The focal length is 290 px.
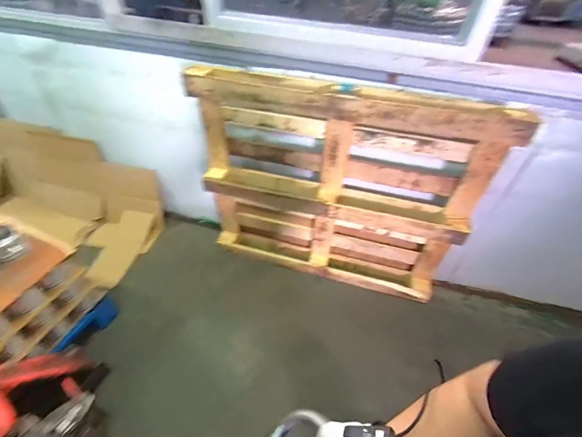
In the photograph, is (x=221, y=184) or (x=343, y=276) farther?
(x=343, y=276)

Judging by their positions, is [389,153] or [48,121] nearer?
[389,153]

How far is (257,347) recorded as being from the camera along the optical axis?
1.427 m

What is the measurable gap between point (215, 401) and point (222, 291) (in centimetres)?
48.4

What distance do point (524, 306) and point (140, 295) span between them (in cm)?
198.5

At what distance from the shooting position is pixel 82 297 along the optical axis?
121.1 cm

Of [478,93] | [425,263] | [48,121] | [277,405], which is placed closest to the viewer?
[478,93]

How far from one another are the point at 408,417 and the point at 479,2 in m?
1.211

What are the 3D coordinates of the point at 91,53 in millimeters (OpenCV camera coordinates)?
(-845, -700, 1230)

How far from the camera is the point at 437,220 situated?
1356 mm

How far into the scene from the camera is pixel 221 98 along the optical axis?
107.1cm

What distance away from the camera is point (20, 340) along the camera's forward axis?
3.358 ft

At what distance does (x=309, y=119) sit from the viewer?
113.4 cm

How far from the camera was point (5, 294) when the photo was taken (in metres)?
0.970

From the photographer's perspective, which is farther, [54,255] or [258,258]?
[258,258]

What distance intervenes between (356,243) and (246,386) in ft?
2.892

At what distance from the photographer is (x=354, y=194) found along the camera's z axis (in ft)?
4.471

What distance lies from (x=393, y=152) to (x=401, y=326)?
2.511ft

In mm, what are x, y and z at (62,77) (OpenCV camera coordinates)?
(-1036, -638, 1314)

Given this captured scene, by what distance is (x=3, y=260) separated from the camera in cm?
99.4

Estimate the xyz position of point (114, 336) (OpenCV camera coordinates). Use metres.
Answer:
(-0.773, 0.518, 1.274)

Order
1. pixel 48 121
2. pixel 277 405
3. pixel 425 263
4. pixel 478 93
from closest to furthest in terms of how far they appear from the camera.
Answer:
pixel 478 93 → pixel 277 405 → pixel 425 263 → pixel 48 121

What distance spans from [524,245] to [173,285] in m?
1.826
